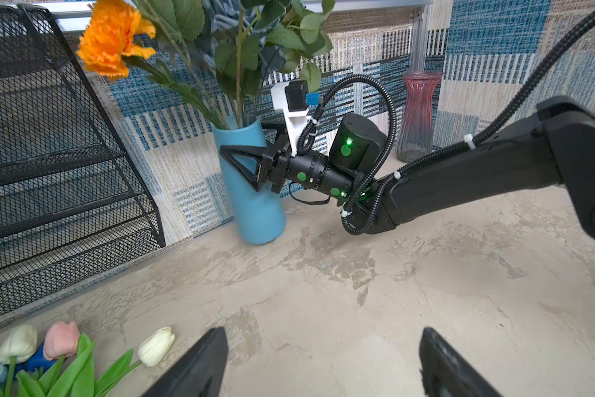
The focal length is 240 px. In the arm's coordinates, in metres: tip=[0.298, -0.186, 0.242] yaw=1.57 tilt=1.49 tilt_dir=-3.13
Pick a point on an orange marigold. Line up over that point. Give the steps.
Orange marigold: pixel (108, 36)
Spot straight below the gripper: below the picture
Gap right in the picture ≈ -0.193 m
Gap up in the picture ≈ 0.228 m
Picture right, in the arm's axes = (cos(yaw), sin(yaw)) = (cos(1.57), sin(1.57)) = (0.001, 1.000)
Picture up, in the arm's axes = (-sin(yaw), cos(yaw)) = (-1.000, 0.001)
Move = gap right × picture right + gap up × picture up = -0.193 × (0.001, 1.000) + 0.228 × (-1.000, 0.001) = (-0.228, -0.193) m
Goal = tip + move = (0.298, -0.186) + (-0.228, -0.193) = (0.070, -0.379) m
Length of the move = √((-0.228)² + (-0.193)²) = 0.299 m
Lined up already (within 0.02 m)? 0.299 ≥ 0.02, so no
